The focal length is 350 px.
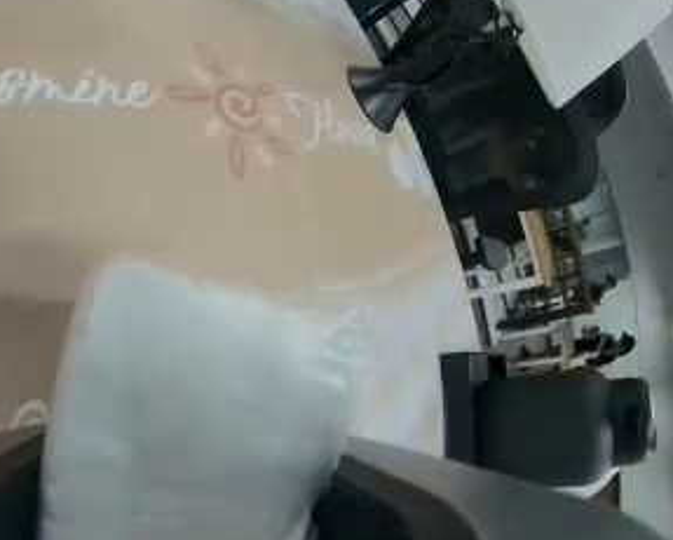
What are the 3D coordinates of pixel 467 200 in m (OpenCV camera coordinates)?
(0.256, -0.128, 0.719)

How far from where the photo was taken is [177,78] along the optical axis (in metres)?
0.20

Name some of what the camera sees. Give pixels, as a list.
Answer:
- tissue pack (188, 454)

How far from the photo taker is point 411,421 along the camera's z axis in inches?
13.78

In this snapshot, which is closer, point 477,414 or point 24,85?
point 24,85

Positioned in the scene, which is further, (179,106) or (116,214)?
(179,106)

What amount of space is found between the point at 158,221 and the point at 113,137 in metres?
0.05

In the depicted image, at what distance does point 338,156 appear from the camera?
344 mm

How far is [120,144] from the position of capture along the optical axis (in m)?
0.15

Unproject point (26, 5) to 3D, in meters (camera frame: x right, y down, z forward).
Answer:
(-0.154, -0.154, 0.116)

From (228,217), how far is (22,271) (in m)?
0.12

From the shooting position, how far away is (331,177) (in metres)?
0.32

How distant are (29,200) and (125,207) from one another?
4.8cm

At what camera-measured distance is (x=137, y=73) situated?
0.562 feet

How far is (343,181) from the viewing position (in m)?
0.34

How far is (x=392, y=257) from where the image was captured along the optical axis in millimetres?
386

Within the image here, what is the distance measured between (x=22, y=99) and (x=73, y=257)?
8.5 centimetres

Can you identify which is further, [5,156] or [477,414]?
[477,414]
